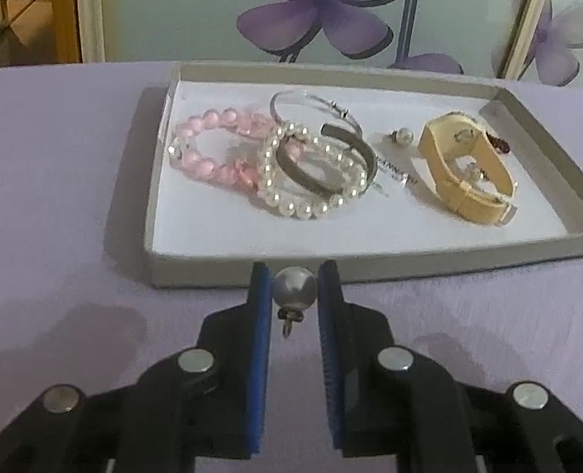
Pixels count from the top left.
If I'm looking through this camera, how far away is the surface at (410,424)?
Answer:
approximately 0.068 m
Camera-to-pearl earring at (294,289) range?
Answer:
approximately 0.127 m
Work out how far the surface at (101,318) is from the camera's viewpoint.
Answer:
approximately 0.192 m
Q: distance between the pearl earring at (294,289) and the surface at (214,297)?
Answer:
approximately 0.092 m
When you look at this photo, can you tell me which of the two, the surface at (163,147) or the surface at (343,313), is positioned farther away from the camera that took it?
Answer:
the surface at (163,147)
